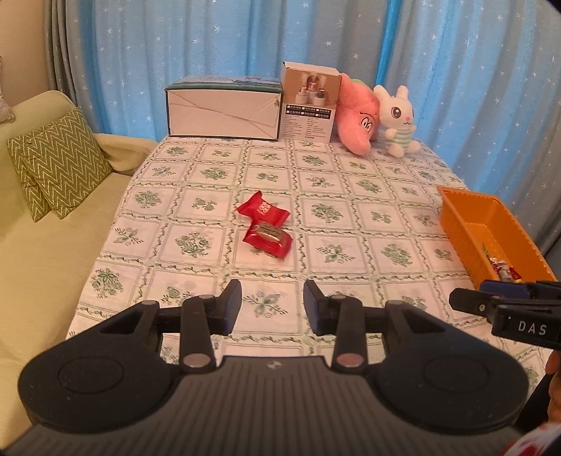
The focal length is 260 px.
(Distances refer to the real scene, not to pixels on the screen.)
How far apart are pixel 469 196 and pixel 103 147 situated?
1364 mm

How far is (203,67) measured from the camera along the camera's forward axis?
2.748 ft

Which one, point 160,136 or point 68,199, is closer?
point 68,199

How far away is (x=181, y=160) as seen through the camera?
0.52m

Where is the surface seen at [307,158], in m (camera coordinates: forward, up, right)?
(0.574, 0.143, 0.076)

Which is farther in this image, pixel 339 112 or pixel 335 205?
pixel 339 112

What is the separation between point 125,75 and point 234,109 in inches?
31.15

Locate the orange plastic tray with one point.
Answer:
(466, 218)

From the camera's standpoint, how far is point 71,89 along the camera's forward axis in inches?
36.31

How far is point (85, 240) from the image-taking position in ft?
2.50

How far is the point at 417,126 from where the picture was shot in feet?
2.64

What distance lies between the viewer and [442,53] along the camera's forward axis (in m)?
0.62

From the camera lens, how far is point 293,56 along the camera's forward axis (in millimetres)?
773

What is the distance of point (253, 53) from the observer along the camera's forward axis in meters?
0.82

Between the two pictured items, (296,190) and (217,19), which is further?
(217,19)

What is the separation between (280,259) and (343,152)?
0.38 meters

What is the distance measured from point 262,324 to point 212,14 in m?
0.96

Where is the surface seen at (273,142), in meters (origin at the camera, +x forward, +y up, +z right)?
(0.614, 0.190, 0.000)
